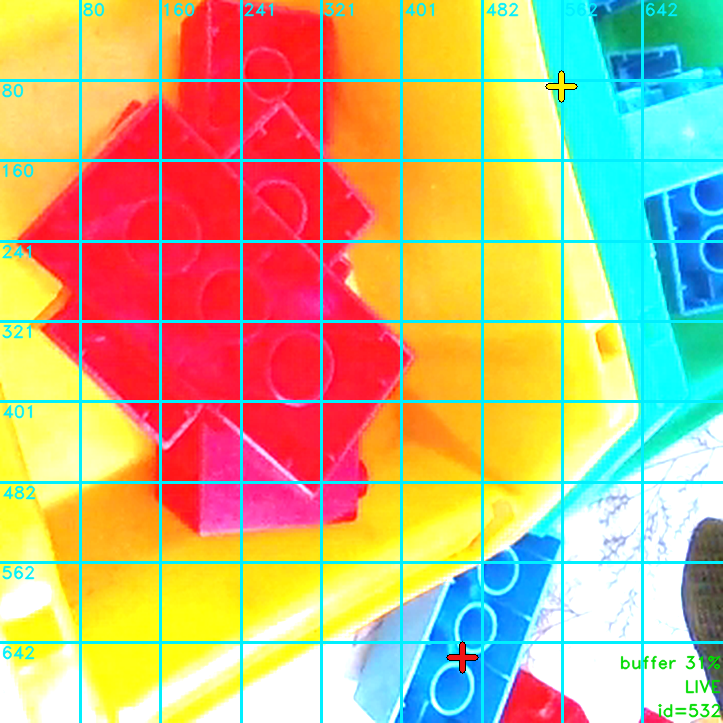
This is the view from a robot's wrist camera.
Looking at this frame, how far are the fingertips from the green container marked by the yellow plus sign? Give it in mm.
103 mm.
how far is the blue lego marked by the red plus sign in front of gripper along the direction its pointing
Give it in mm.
73 mm.
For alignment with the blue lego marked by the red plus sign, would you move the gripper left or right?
Right.
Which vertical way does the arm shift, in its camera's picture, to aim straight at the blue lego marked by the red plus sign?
Down.
